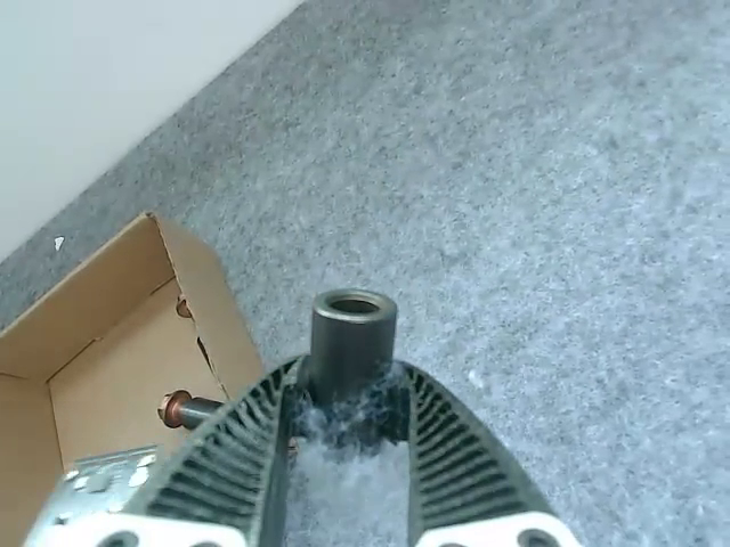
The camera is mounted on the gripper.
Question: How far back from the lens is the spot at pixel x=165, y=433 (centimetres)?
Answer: Approximately 29.6 centimetres.

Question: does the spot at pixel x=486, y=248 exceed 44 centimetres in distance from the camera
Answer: No.

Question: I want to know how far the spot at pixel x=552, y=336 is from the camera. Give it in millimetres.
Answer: Approximately 227 millimetres.

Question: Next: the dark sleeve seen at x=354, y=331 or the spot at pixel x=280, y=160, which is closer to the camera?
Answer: The dark sleeve seen at x=354, y=331.

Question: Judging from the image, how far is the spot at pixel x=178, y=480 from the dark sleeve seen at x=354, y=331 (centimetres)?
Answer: Approximately 4.2 centimetres.

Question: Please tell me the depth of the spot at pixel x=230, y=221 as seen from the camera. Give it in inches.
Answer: Approximately 13.3 inches.

